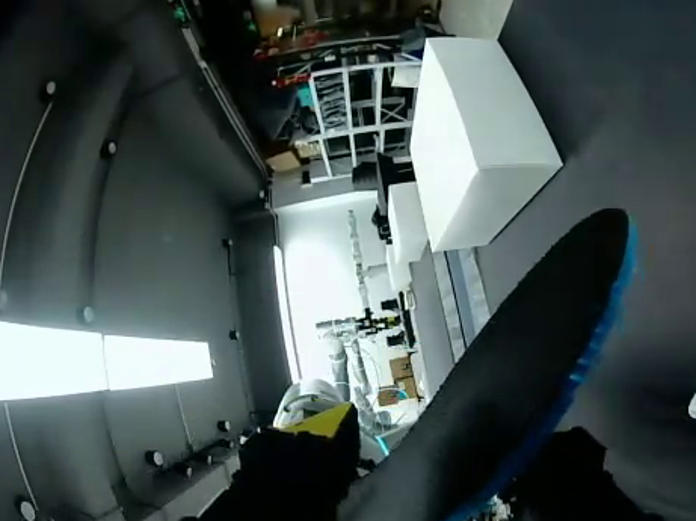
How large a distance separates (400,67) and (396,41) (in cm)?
30.9

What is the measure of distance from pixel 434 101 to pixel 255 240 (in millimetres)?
4873

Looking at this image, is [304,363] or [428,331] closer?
[428,331]

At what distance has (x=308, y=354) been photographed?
4.568 metres

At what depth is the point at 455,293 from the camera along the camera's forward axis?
3.808ft

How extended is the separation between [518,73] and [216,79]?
3.755 meters

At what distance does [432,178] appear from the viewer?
608mm

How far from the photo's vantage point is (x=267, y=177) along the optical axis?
5.277m

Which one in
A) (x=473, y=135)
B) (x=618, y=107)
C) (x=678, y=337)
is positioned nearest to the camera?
(x=678, y=337)

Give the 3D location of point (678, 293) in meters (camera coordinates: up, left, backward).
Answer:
(-0.024, -0.318, -0.182)

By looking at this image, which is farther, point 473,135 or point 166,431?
point 166,431

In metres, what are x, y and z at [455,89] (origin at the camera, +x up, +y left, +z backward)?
(0.260, -0.144, -0.407)

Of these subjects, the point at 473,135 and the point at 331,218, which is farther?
the point at 331,218

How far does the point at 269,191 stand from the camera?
205.88 inches

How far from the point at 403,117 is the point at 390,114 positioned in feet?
0.813

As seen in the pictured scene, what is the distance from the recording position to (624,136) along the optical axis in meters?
0.231

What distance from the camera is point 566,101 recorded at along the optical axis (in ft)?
1.047

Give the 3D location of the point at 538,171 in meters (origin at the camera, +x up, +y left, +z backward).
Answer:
(0.135, -0.262, -0.381)

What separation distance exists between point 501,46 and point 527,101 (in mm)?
155

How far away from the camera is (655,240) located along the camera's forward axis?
211 millimetres

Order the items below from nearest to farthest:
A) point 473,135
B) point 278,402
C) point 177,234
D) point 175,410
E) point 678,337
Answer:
point 678,337, point 473,135, point 175,410, point 177,234, point 278,402

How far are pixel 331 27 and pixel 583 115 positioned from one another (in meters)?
3.872

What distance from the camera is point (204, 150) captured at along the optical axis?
3722 mm
